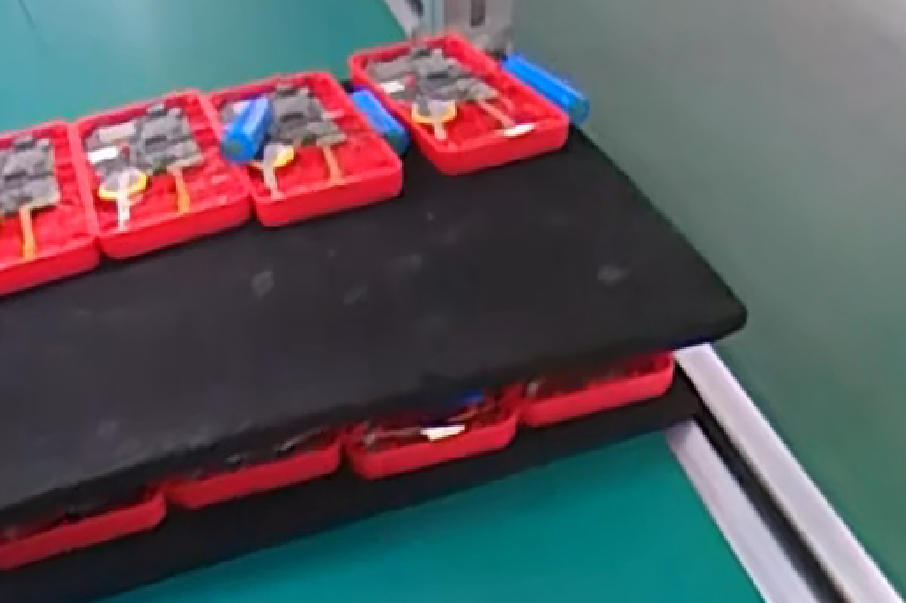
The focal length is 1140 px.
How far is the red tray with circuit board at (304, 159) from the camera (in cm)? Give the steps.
Endpoints: (250, 195), (400, 156)
Physical size ≈ 6.7 cm
Size in pixels = √((400 − 250)² + (195 − 156)²) = 155 px
Distance = focal length × physical size / size in pixels = 1140 × 6.7 / 155 = 49.3 cm
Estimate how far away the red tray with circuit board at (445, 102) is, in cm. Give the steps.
Endpoints: (349, 58), (568, 138)
Physical size ≈ 10.8 cm
Size in pixels = √((568 − 349)² + (138 − 58)²) = 233 px
Distance = focal length × physical size / size in pixels = 1140 × 10.8 / 233 = 52.8 cm
